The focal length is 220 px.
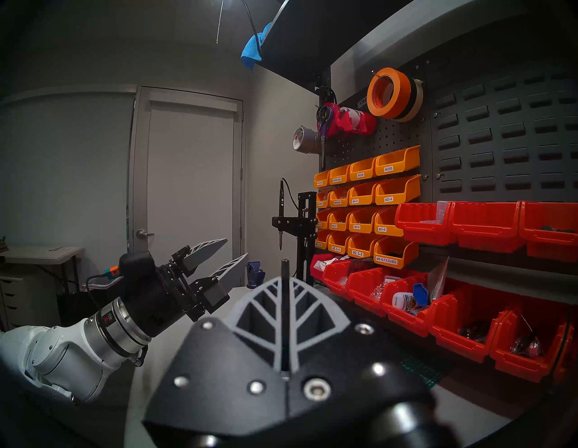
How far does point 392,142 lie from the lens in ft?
1.965

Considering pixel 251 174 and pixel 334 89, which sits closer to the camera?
pixel 334 89

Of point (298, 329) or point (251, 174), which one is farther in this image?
point (251, 174)

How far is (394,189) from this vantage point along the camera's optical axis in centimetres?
57.1

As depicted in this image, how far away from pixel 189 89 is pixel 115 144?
2.979 feet

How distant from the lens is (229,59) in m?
2.199

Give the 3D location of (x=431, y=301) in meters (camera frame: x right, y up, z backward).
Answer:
(0.245, -0.133, -0.338)

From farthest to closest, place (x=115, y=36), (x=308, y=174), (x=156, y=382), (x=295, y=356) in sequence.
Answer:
(x=115, y=36) → (x=308, y=174) → (x=156, y=382) → (x=295, y=356)

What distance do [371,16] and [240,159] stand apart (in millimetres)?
1946

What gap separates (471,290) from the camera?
370 millimetres

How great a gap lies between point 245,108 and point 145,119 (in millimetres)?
1020

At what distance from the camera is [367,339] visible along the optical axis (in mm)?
68

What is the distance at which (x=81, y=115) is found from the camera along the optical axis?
1.701 m

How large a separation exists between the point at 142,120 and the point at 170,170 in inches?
22.10

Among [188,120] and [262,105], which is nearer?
[262,105]

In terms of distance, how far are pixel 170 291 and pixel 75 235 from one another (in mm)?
2374

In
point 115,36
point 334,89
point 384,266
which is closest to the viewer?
point 384,266

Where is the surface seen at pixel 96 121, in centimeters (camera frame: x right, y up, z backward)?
(-181.7, 97.0, -178.0)

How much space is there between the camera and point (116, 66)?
1.758 metres

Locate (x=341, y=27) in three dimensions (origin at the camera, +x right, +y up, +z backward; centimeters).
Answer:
(18.1, 62.3, -60.6)

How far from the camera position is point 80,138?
5.669 ft

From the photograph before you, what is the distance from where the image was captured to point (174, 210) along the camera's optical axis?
6.944 feet

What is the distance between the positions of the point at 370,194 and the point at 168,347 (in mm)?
611
